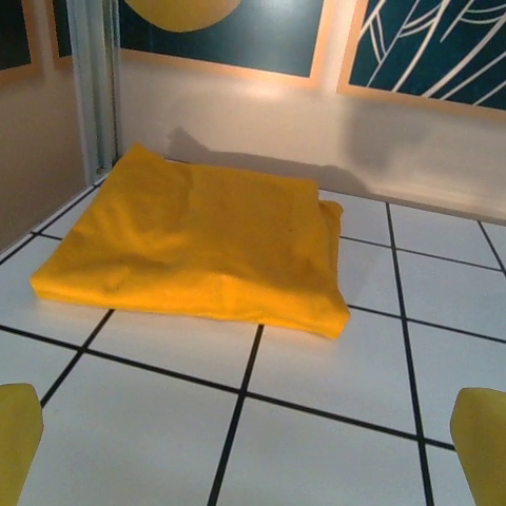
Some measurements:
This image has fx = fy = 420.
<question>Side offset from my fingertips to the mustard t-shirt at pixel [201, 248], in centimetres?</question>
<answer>3.0 centimetres left</answer>
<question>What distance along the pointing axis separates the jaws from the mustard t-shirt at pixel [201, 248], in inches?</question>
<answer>roughly 7.9 inches</answer>
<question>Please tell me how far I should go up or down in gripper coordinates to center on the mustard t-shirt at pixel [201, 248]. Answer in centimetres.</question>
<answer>5.5 centimetres down</answer>
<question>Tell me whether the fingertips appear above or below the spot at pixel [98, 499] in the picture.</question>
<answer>above</answer>
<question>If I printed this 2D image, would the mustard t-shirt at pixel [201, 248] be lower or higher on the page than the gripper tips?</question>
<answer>higher</answer>
